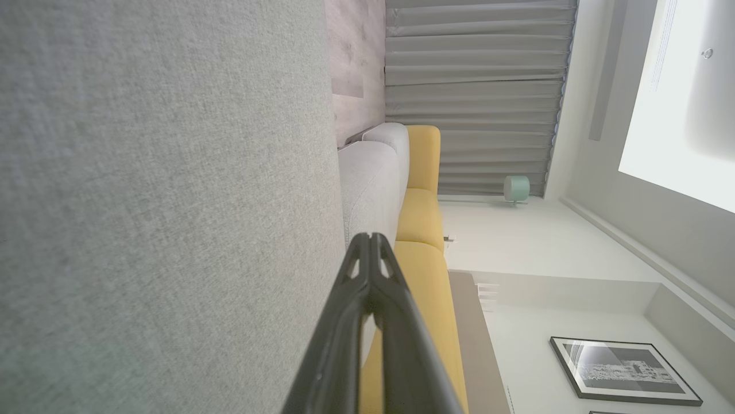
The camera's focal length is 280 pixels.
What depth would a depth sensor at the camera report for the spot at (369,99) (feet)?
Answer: Around 8.1 feet.
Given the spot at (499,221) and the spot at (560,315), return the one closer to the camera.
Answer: It's the spot at (560,315).
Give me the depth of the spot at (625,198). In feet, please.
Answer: The spot at (625,198) sits about 7.9 feet away.
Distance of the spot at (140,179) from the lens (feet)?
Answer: Depth: 0.4 feet.
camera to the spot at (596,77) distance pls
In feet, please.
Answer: I'd say 9.5 feet.
